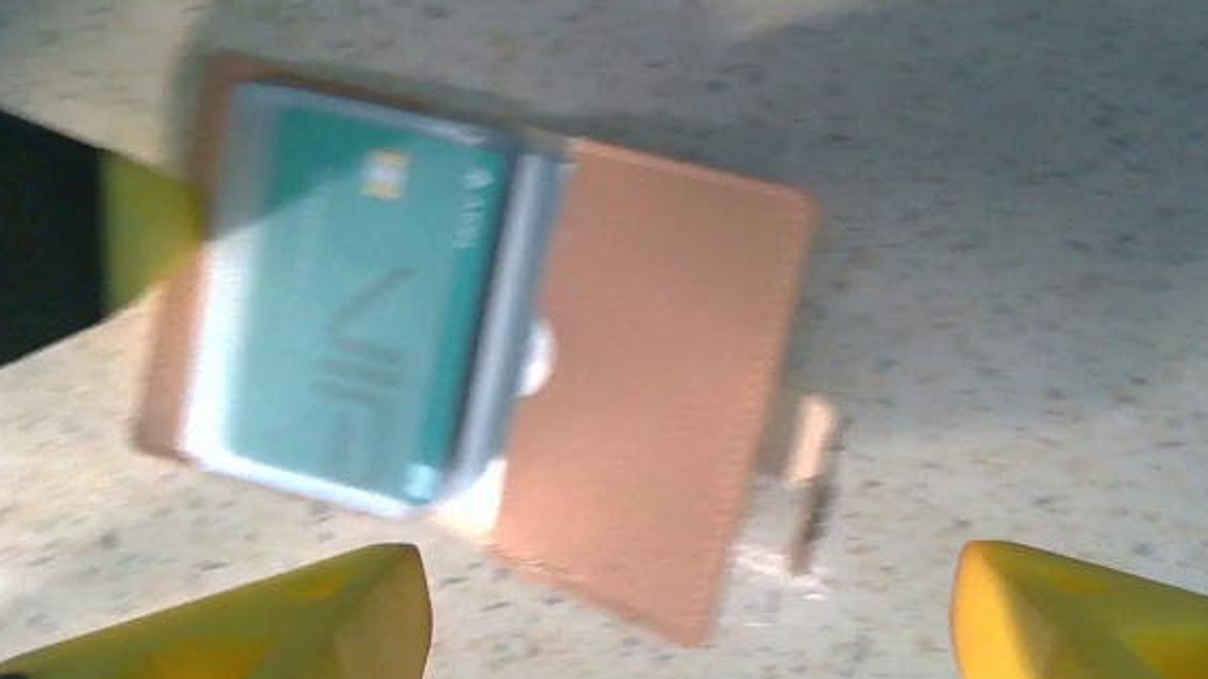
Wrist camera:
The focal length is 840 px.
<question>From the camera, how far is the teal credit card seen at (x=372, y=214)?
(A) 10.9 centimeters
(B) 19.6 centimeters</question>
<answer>(B)</answer>
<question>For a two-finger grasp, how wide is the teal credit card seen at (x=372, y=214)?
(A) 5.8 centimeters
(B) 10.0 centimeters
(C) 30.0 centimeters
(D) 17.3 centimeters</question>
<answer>(A)</answer>
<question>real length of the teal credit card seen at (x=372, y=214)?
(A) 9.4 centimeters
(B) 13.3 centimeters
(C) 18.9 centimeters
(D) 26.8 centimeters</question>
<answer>(A)</answer>
